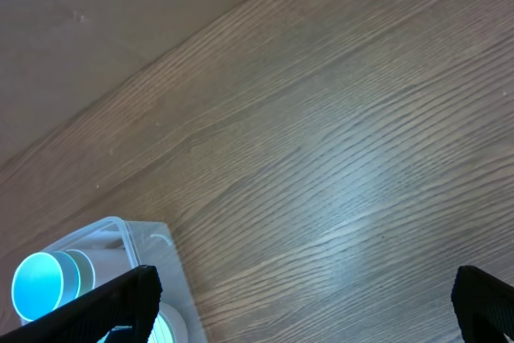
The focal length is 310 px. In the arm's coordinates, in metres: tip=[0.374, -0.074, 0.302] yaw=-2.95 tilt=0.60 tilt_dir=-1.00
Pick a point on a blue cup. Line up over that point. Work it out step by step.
Blue cup: at (45, 287)
Going straight down, the gripper lands at: (361, 226)
Offset right in the image ≈ -0.363 m
Offset up in the image ≈ -0.073 m
Image right, in the arm's axes = (cos(yaw), sin(yaw)) = (cos(-2.95), sin(-2.95)) = (-0.982, -0.190)
Image up, in the arm's axes = (-sin(yaw), cos(yaw)) = (0.190, -0.982)
Move = offset right × image right + offset up × image up = -0.363 × (-0.982, -0.190) + (-0.073) × (0.190, -0.982) = (0.343, 0.141) m
Target = tip + move = (0.374, -0.074) + (0.343, 0.141) = (0.717, 0.067) m
Distance to move = √(0.343² + 0.141²) = 0.371 m
Lined up to begin with (within 0.02 m)? 0.371 ≥ 0.02, so no
